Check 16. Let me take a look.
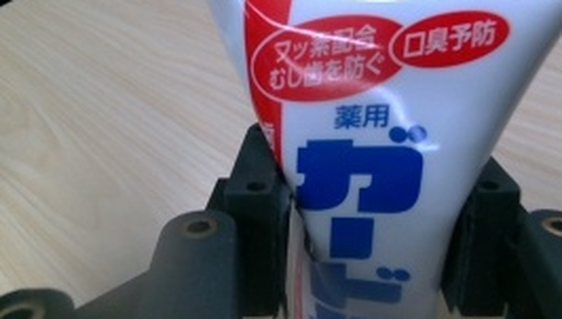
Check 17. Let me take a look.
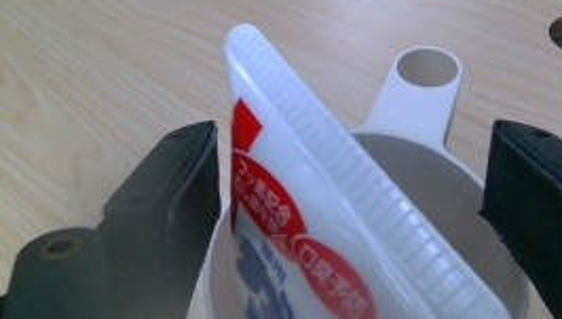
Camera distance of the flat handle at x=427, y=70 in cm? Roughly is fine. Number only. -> 15
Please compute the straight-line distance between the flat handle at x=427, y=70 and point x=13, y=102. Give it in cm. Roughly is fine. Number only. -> 29
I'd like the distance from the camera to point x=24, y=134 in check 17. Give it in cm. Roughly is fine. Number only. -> 30
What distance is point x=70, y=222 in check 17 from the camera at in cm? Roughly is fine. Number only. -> 25
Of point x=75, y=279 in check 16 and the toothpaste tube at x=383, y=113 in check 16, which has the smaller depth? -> toothpaste tube at x=383, y=113 in check 16
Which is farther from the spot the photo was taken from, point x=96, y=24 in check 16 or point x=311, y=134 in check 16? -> point x=96, y=24 in check 16
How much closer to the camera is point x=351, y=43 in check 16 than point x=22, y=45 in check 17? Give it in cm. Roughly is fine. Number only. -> 30
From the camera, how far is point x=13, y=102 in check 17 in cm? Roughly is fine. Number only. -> 32
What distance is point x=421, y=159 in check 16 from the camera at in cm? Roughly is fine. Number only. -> 7
